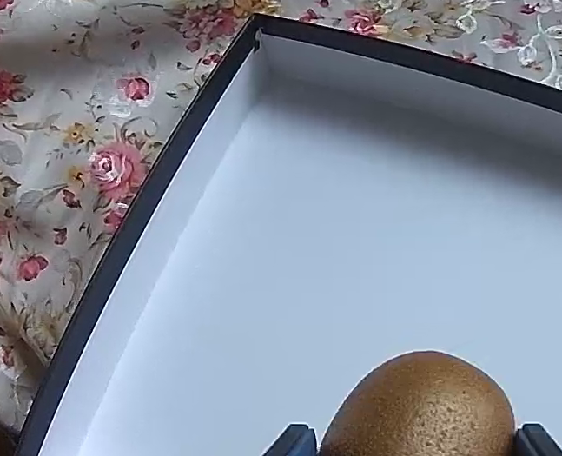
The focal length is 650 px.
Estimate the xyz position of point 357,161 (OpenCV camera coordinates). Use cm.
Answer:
(3.3, -2.9, 28.2)

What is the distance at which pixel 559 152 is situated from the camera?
259 mm

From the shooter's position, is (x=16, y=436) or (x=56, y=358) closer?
(x=56, y=358)

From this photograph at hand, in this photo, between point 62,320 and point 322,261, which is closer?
point 322,261

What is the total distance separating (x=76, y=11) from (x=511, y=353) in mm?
242

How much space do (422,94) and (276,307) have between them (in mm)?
110

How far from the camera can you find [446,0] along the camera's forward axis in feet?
1.09

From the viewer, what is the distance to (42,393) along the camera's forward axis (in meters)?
0.22

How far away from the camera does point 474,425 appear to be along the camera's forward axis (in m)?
0.12

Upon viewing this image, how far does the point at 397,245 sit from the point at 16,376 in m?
0.21

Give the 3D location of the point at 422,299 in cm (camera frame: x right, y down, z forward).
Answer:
(5.5, 2.8, 24.8)

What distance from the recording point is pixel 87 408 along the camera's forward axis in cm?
24.7

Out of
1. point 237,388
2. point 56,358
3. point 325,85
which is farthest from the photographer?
point 325,85

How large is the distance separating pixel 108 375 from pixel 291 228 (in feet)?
0.32

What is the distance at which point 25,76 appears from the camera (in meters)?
0.29

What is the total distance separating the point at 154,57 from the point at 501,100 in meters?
0.17

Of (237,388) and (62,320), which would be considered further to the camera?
(62,320)

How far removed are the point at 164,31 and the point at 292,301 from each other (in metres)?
0.15

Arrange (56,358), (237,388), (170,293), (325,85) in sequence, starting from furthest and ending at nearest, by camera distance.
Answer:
1. (325,85)
2. (170,293)
3. (237,388)
4. (56,358)

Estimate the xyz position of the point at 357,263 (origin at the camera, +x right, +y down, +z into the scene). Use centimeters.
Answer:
(3.1, 1.4, 26.1)

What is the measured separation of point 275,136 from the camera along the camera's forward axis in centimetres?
29.7

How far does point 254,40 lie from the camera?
0.29 m

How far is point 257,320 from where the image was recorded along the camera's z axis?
10.16 inches
